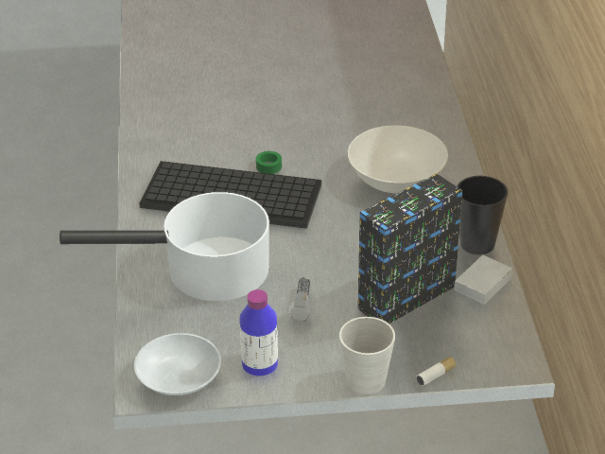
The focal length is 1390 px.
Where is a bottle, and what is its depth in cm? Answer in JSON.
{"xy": [258, 335], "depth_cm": 205.6}
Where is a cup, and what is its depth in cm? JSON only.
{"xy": [481, 213], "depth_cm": 226.3}
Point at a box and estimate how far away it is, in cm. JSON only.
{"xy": [408, 249], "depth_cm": 213.0}
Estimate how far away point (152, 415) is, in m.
2.050
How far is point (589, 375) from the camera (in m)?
2.489
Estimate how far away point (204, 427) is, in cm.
290.4
